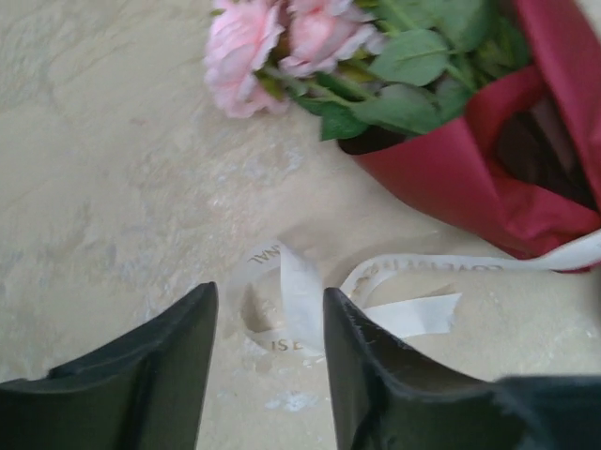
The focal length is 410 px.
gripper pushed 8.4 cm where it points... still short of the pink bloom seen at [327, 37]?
yep
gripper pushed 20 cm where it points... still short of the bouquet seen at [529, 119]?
nope
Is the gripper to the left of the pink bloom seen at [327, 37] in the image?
yep
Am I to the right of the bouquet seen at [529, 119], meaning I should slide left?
nope
